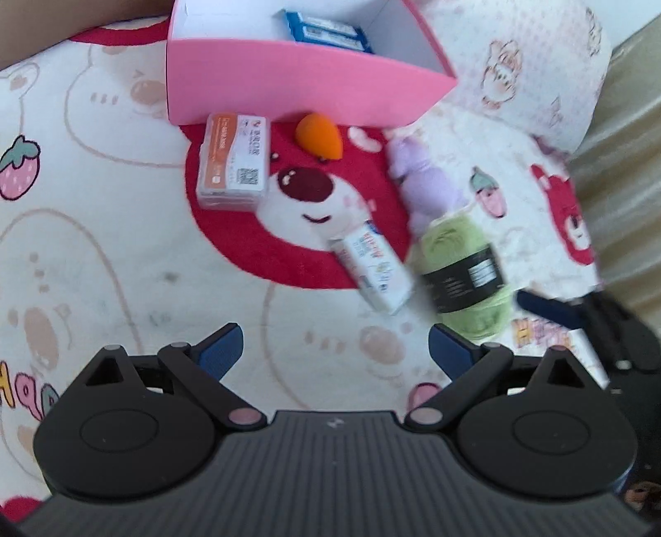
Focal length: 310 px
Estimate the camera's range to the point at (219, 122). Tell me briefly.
It's 243 millimeters away.
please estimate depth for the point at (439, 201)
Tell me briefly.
About 317 millimeters.
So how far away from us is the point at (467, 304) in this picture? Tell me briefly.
262 millimeters from the camera.
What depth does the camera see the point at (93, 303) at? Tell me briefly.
That's 182 millimeters.
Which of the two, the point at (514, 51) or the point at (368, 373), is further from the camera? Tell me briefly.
The point at (514, 51), I'd say.
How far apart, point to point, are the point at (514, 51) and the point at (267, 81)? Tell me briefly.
It comes to 462 millimeters.
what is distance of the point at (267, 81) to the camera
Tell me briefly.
The depth is 229 millimeters.
